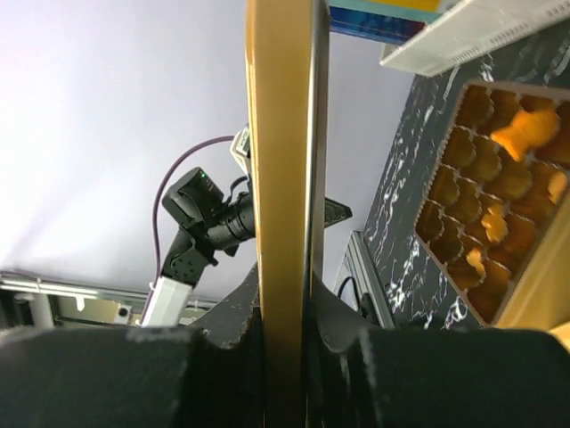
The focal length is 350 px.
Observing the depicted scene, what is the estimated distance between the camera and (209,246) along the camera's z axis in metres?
0.498

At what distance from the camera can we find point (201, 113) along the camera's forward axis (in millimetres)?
731

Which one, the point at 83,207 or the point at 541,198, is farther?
the point at 83,207

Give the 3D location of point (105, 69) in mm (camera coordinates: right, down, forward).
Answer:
(-364, -296, 688)

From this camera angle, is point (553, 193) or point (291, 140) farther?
point (553, 193)

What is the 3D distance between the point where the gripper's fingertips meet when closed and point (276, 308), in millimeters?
66

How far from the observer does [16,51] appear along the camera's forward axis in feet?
2.210

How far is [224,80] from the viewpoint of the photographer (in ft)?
2.290

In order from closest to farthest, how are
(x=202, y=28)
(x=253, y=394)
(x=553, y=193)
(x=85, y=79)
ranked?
(x=253, y=394), (x=553, y=193), (x=202, y=28), (x=85, y=79)

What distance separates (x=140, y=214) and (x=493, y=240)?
30.57 inches

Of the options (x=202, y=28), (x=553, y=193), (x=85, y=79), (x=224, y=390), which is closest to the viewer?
(x=224, y=390)

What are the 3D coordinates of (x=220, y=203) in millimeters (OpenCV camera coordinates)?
(-92, -19, 474)

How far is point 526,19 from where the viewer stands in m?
0.330

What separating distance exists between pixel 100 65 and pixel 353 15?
1.712ft

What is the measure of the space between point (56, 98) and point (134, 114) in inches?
6.34

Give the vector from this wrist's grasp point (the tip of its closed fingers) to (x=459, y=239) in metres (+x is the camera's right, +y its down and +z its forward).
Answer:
(0.172, 0.002, 0.198)

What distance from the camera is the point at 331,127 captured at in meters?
0.740

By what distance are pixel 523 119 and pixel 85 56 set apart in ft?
2.461

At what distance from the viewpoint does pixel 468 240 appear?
32.7 centimetres

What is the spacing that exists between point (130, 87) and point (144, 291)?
1.791ft

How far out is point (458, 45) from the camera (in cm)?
41.8

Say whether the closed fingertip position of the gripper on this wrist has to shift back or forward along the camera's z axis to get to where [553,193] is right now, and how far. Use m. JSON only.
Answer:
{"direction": "forward", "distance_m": 0.098}

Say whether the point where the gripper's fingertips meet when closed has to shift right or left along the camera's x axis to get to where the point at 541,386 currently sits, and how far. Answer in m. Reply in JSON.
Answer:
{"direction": "right", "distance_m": 0.024}

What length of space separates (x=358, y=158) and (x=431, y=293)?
1.233ft

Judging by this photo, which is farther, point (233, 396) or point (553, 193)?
point (553, 193)

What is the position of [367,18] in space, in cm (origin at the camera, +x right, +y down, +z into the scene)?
(10.0, -25.2, 43.7)

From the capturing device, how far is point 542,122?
25.4cm
